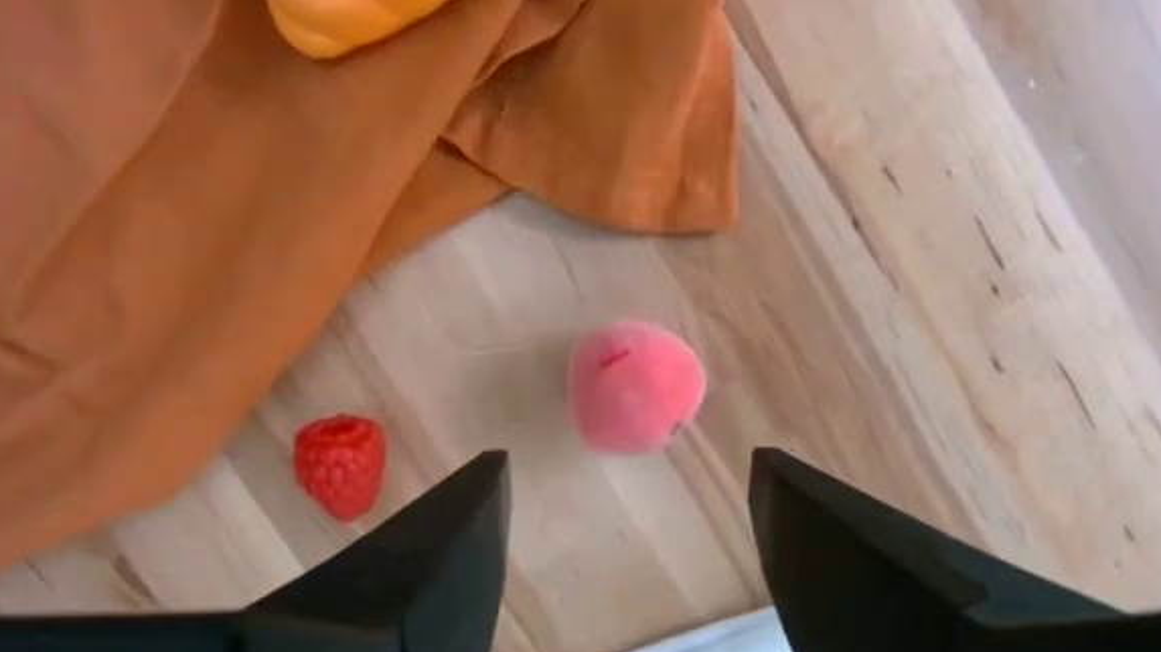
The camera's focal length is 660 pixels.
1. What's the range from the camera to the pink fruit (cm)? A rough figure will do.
14 centimetres
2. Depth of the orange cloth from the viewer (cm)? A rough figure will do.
17 centimetres
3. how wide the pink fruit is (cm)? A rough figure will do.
3 centimetres
